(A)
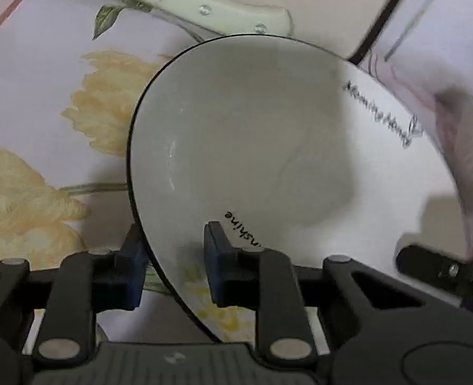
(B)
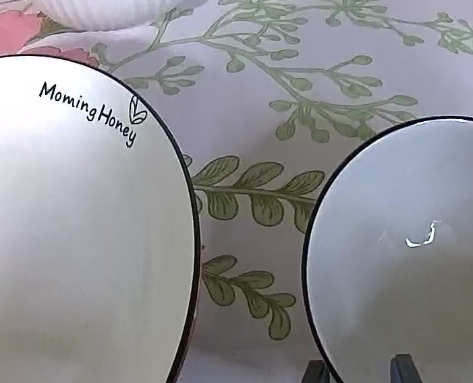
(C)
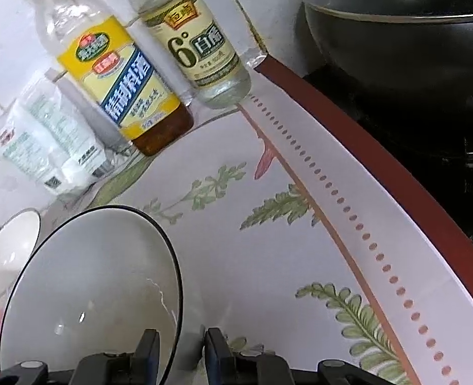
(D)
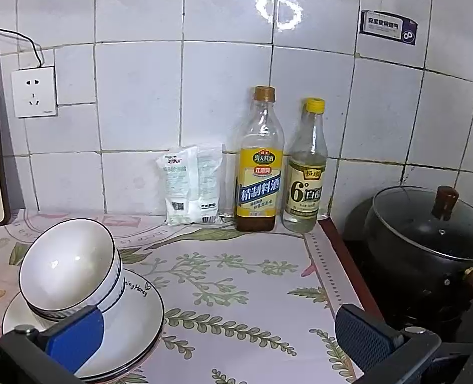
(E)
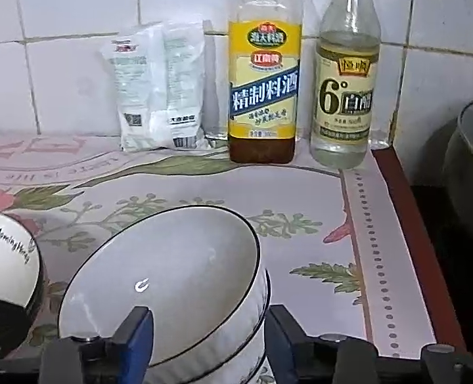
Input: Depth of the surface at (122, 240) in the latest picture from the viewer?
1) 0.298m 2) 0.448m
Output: 1) 0.298m
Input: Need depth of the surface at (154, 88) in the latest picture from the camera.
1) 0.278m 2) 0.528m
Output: 2) 0.528m
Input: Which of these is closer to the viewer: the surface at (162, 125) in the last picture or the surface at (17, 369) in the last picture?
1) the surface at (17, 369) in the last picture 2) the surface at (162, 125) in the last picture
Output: 1) the surface at (17, 369) in the last picture
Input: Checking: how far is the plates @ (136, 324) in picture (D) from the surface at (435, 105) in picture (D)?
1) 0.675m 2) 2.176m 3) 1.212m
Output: 1) 0.675m
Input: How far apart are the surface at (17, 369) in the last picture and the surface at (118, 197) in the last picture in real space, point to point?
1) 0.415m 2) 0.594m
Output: 1) 0.415m
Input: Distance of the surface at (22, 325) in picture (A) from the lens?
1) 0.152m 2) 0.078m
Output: 2) 0.078m
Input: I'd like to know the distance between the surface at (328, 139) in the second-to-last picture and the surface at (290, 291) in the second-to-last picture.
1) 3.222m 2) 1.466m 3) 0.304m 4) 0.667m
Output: 3) 0.304m
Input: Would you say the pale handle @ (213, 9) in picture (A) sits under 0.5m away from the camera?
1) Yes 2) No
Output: 1) Yes
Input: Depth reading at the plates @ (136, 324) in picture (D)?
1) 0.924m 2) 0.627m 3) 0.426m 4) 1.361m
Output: 3) 0.426m
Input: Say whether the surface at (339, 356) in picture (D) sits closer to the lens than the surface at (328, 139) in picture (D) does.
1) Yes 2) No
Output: 1) Yes
